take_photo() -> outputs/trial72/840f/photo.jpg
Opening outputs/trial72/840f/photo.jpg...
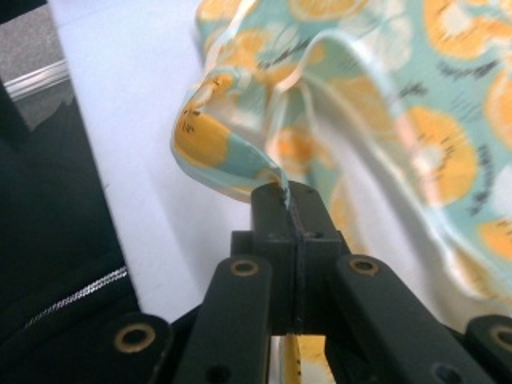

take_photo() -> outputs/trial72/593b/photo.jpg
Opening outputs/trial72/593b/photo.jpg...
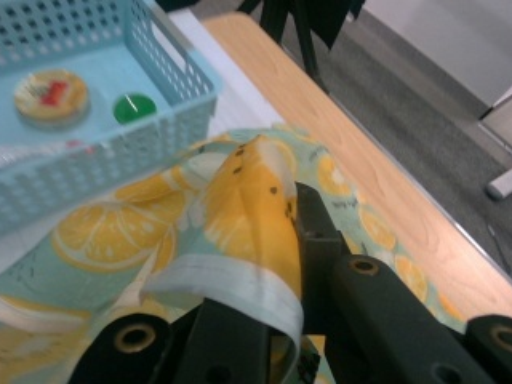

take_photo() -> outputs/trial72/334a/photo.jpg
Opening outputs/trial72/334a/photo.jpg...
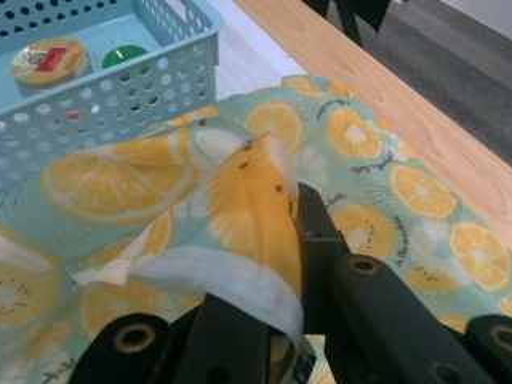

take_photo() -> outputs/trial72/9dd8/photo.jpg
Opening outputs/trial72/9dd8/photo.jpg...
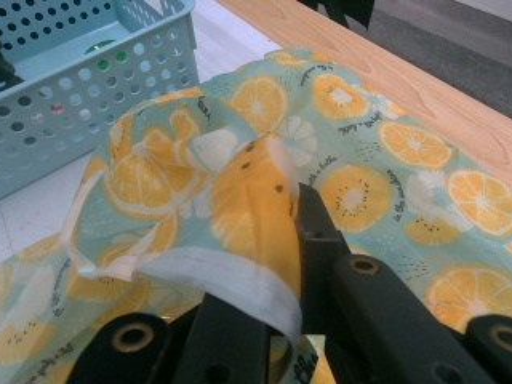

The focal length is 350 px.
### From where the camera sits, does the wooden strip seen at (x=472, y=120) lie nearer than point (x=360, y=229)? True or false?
false

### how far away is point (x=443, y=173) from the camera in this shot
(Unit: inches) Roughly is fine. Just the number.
9

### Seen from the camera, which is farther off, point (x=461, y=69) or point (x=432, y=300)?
point (x=461, y=69)

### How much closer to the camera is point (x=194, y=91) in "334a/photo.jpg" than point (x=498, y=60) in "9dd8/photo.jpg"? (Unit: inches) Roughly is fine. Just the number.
40

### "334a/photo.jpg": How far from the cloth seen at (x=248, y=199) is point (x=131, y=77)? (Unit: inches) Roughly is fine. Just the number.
8

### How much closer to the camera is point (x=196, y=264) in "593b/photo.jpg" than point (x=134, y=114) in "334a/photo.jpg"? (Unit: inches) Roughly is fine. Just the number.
8

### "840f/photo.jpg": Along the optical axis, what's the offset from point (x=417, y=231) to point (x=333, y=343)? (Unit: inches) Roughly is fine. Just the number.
-3

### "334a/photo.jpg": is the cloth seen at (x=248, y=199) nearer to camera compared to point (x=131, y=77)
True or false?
true

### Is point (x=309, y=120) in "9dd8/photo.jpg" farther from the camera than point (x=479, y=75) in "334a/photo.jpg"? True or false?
false

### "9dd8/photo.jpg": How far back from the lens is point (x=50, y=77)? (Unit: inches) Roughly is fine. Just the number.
9

